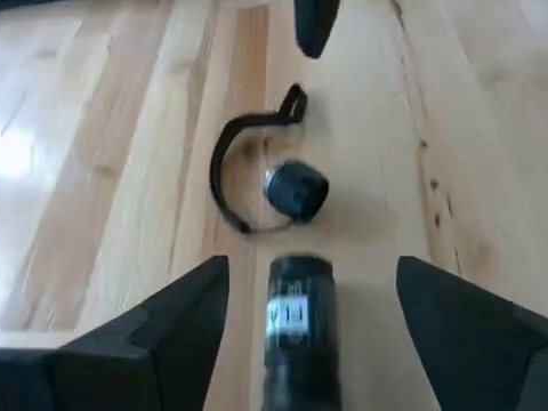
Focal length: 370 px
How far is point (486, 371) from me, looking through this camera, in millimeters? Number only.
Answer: 67
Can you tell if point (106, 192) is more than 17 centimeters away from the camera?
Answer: yes
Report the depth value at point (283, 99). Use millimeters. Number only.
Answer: 232
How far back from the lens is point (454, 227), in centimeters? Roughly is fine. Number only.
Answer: 18
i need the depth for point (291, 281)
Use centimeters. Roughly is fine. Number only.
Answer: 15
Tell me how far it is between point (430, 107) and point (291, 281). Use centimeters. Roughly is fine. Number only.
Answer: 14
